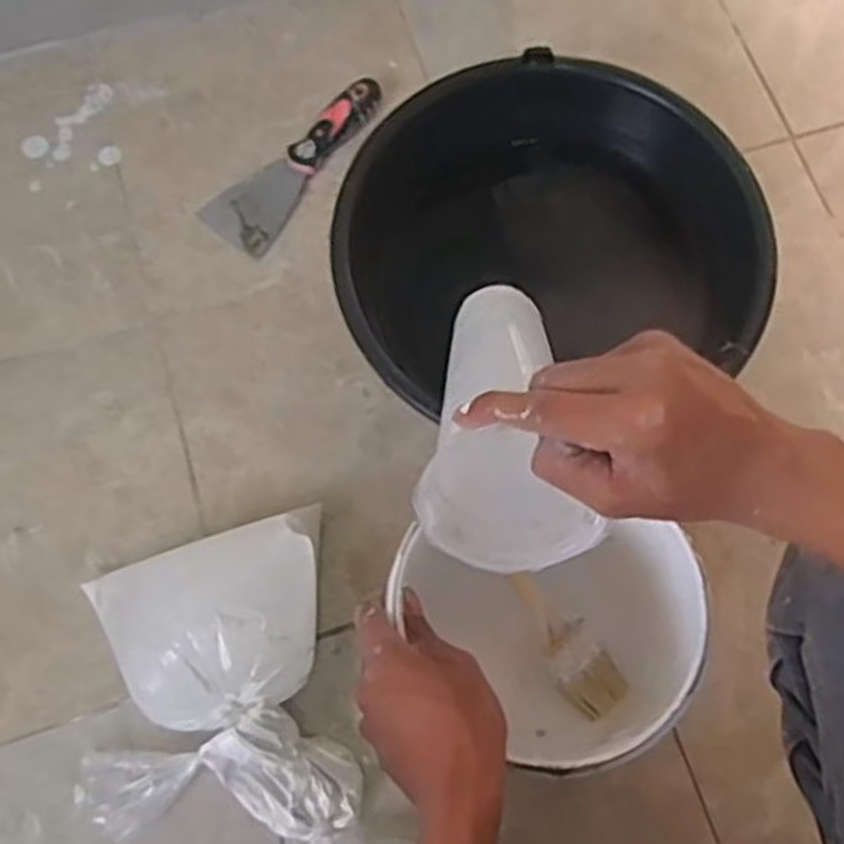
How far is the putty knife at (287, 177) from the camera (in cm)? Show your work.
Edge pixels: (209, 229), (380, 86)
Physical size across the view ≈ 19.7 cm
Apparent size = √((380 - 209)² + (229 - 86)²) = 223 px
Focal length ≈ 870 px
Depth = focal length × physical size / apparent size = 870 × 19.7 / 223 = 76.9 cm
